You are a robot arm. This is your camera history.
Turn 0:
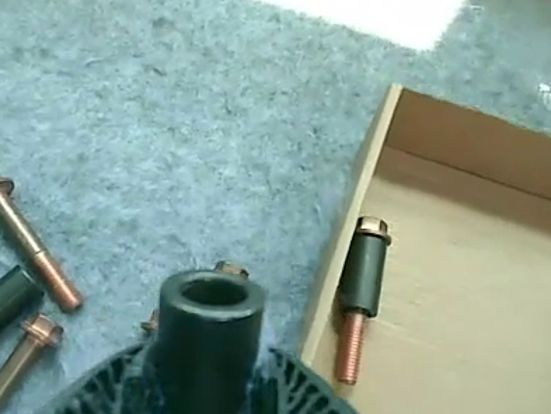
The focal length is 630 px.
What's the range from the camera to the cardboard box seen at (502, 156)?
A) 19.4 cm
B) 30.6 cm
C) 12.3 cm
B)
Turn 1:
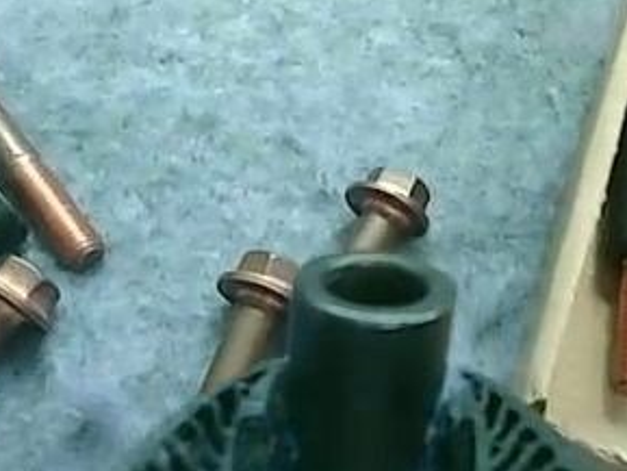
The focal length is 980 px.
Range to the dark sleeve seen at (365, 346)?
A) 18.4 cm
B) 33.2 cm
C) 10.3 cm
C)
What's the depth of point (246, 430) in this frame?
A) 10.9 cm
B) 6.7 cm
A)
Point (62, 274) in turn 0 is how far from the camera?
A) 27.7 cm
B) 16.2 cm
A)
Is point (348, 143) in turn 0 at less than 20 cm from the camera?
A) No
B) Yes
A)
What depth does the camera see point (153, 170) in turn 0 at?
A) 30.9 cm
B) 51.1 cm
A)
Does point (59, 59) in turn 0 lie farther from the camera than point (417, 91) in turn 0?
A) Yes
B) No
A)
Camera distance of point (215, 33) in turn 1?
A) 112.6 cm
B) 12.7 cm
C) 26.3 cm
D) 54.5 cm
C)
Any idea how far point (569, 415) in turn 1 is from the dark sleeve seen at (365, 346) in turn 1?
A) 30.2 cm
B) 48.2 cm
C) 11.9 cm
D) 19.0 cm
C)
